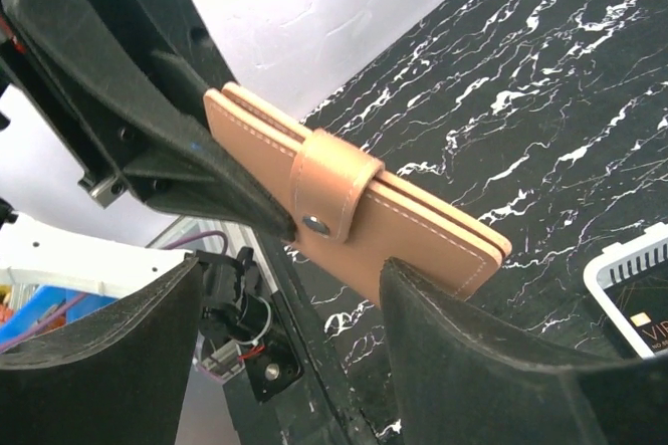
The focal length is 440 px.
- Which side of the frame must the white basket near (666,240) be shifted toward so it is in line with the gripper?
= left
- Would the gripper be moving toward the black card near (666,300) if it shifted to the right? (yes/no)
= Yes
